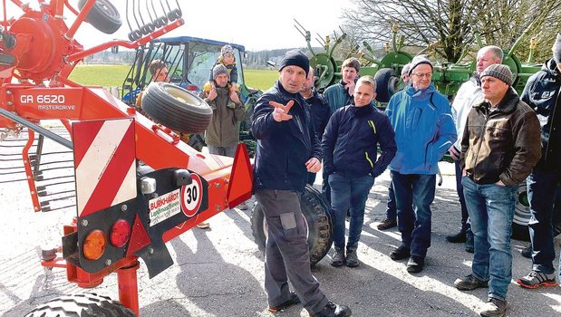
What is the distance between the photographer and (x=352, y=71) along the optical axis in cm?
475

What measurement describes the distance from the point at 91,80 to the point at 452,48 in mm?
24730

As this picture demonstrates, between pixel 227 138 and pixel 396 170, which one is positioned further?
pixel 227 138

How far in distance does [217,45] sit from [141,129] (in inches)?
246

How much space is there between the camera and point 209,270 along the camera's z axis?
3842mm

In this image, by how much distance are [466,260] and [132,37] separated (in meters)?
3.44

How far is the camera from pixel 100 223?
1733 mm

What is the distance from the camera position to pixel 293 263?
2.86 m

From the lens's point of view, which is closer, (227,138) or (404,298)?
(404,298)

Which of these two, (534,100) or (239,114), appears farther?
(239,114)

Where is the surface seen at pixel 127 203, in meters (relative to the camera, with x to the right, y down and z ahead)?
(-0.63, 0.18, 1.86)

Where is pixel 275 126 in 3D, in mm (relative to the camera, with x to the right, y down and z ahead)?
(-32, -192, 2709)

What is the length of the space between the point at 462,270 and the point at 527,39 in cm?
1107

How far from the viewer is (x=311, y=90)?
4820 mm

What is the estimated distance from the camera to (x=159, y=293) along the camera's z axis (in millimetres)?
3376

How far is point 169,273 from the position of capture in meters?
3.75

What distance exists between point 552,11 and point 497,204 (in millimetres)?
12795

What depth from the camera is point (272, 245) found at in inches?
123

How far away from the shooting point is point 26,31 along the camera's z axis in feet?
9.58

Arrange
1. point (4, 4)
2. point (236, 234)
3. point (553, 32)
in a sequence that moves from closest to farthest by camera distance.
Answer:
point (4, 4)
point (236, 234)
point (553, 32)

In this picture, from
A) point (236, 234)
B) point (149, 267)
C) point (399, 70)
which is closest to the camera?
point (149, 267)

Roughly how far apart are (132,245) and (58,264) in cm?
63

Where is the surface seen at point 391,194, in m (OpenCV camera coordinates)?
(1.26, 0.40, 5.14)
